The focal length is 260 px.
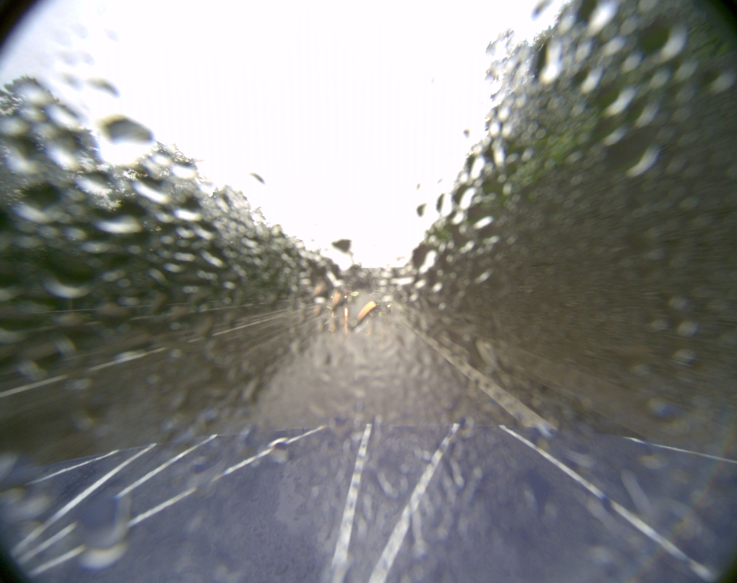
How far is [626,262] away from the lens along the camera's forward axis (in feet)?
12.2

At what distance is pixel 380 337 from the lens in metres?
9.21

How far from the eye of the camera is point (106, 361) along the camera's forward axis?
6869mm

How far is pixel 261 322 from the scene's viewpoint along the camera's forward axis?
14.8m

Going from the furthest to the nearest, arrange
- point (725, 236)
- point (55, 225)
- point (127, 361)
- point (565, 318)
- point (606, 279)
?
point (55, 225), point (127, 361), point (565, 318), point (606, 279), point (725, 236)

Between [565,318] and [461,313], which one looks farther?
[461,313]

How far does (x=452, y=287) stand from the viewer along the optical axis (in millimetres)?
11661

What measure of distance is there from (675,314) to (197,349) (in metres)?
10.5

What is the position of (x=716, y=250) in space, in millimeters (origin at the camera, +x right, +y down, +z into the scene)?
(3698, -468, 2757)

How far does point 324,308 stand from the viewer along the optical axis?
83.8 ft

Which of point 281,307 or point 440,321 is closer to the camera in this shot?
point 440,321

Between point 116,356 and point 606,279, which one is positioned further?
point 116,356

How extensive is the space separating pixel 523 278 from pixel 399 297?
2701 centimetres

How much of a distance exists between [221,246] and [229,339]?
37452 millimetres

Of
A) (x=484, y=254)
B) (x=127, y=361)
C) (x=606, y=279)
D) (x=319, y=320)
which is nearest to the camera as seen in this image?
(x=606, y=279)

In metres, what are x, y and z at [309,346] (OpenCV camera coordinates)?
(-1.89, 1.62, 8.05)

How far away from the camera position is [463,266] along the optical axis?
35.6 ft

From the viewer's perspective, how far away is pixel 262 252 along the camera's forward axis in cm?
4174

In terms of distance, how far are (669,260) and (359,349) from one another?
6.16 metres

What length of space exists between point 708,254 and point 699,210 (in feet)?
1.90

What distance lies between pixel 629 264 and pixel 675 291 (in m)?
0.70

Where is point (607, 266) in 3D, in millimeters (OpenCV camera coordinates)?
(3778, -450, 4115)

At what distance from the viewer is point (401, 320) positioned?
47.2ft
